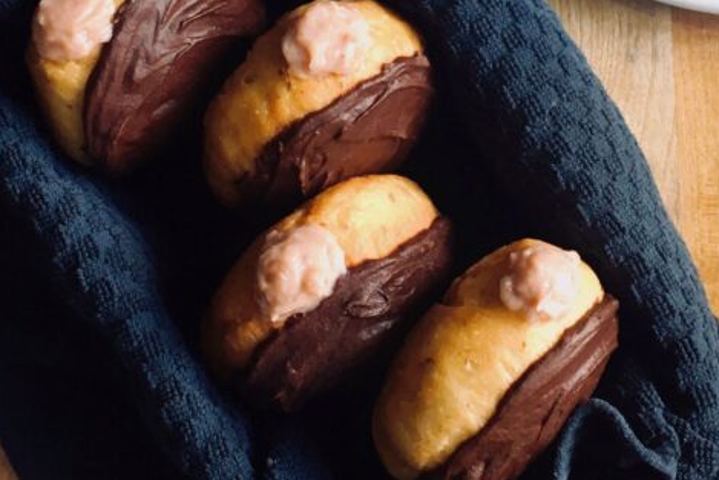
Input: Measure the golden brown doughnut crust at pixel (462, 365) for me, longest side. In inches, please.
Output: Somewhere around 2.8 in.
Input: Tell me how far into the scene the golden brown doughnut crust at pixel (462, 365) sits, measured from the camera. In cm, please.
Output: Maybe 52.0 cm.
